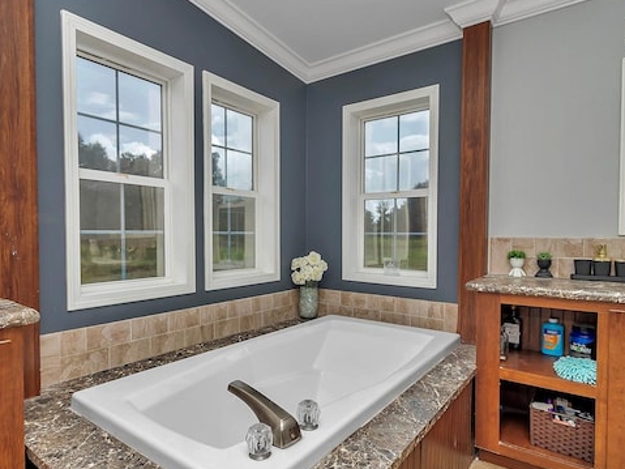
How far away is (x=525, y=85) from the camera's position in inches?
92.2

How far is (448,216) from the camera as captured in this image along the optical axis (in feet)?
8.37

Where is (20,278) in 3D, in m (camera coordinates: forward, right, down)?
(1.38, -1.17, 0.18)

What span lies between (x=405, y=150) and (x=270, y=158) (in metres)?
1.03

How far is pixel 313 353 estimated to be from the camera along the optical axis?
2.45 m

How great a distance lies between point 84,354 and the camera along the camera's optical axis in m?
1.60

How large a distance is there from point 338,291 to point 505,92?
1.79 meters

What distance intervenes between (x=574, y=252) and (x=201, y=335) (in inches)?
86.9

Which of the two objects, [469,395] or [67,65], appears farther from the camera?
[469,395]

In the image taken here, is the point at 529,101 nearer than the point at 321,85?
Yes

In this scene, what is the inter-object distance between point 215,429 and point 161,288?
78cm

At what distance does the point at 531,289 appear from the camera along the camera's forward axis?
6.11ft

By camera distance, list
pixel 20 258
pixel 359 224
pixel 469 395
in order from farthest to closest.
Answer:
pixel 359 224 > pixel 469 395 > pixel 20 258

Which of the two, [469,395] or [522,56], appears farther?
[522,56]

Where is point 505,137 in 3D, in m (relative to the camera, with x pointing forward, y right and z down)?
(2.39, 1.20, -0.60)

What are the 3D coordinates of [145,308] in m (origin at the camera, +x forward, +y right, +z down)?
(1.87, -0.89, 0.39)

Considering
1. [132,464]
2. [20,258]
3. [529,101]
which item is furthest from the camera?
[529,101]

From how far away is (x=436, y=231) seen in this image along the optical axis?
2.59 m

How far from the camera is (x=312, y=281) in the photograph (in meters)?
2.92

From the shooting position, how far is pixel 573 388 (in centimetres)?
182

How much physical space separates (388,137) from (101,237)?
2167 mm

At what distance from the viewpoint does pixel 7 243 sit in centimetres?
135

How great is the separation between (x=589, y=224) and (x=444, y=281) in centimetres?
85
